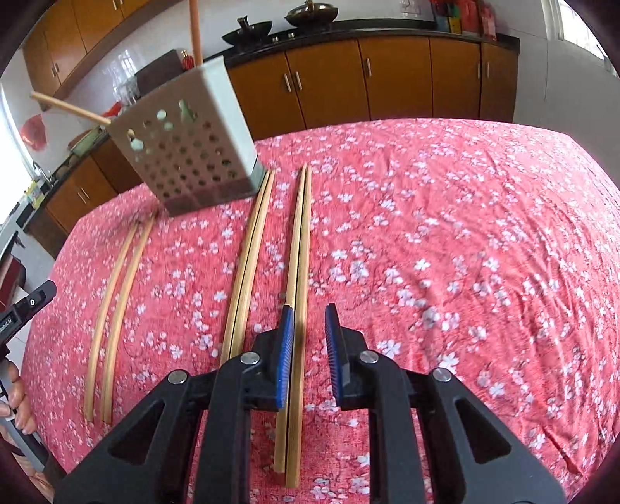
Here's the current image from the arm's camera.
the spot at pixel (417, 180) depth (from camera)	8.2 in
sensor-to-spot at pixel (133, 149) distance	7.2 in
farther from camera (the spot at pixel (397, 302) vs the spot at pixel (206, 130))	the spot at pixel (206, 130)
